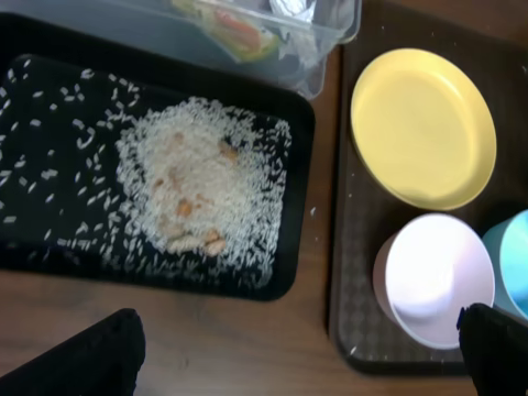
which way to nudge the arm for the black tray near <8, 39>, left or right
Left
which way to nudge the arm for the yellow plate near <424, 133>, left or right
Right
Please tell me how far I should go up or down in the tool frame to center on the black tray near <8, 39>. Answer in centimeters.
6.2 centimeters up
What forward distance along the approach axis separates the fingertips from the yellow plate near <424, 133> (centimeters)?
Around 32.6 centimeters
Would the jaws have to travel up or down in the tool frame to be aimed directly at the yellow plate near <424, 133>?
Down
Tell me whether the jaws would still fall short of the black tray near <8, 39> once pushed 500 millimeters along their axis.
No
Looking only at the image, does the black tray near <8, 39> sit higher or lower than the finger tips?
Higher
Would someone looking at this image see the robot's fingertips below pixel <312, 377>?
No
